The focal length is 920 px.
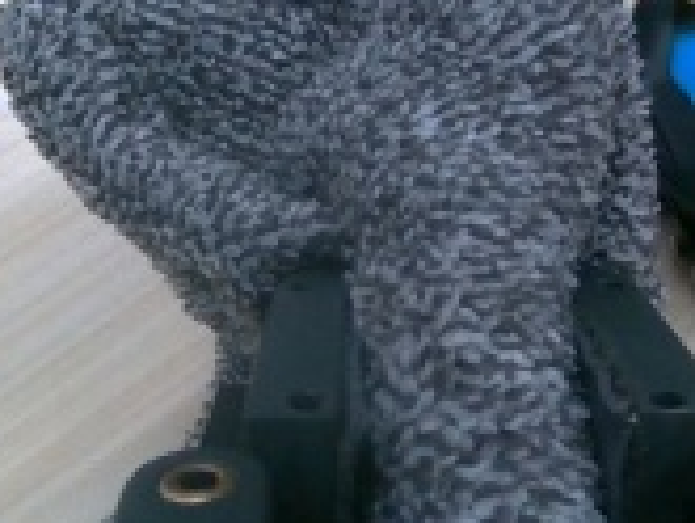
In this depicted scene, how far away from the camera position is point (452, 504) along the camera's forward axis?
0.074m

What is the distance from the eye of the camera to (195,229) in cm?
10.5

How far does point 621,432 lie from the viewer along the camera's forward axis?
74mm

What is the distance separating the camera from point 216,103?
0.115 m

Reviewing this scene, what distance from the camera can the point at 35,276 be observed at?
0.639ft

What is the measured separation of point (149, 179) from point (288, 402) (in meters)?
0.044

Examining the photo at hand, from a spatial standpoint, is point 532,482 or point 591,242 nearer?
point 532,482

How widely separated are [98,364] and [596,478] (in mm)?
126

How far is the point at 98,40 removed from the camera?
0.113 metres

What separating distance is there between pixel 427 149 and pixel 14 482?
0.375ft

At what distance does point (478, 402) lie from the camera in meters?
0.079

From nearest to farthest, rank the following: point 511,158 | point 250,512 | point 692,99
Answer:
1. point 250,512
2. point 511,158
3. point 692,99

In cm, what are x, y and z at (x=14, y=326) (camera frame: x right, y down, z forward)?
(-6.8, 1.3, 18.8)

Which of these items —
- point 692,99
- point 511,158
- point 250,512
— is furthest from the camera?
point 692,99

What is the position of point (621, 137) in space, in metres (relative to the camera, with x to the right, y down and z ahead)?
(0.032, -0.014, 0.105)

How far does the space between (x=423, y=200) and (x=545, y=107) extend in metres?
0.017

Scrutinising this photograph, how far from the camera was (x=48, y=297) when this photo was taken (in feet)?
0.629

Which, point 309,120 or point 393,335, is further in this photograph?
point 309,120

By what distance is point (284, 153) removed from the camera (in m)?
0.110

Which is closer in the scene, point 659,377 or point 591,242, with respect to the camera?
point 659,377

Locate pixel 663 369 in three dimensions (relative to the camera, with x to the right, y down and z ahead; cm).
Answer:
(2.8, 0.9, 7.9)
